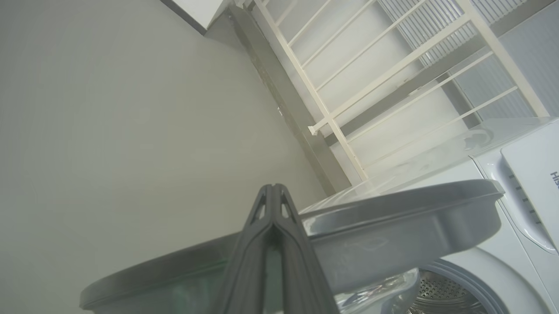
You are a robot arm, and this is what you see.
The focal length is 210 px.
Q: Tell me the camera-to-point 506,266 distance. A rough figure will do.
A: 34 cm
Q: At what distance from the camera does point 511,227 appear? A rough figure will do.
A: 32 cm
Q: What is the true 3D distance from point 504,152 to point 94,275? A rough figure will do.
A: 81 cm
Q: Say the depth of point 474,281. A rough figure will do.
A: 36 cm
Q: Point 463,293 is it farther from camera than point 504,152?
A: yes
